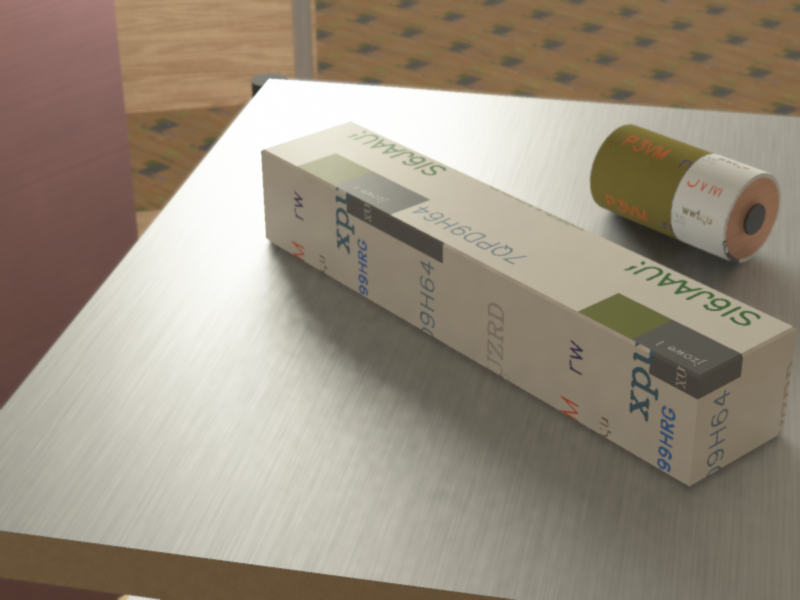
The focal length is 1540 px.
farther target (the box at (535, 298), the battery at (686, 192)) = The battery.
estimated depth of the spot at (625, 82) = 4073mm.
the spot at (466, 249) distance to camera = 475mm.
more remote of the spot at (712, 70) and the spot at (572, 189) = The spot at (712, 70).
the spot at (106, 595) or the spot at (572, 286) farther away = The spot at (106, 595).
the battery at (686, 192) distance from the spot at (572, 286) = 101mm.
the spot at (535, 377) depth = 464mm.
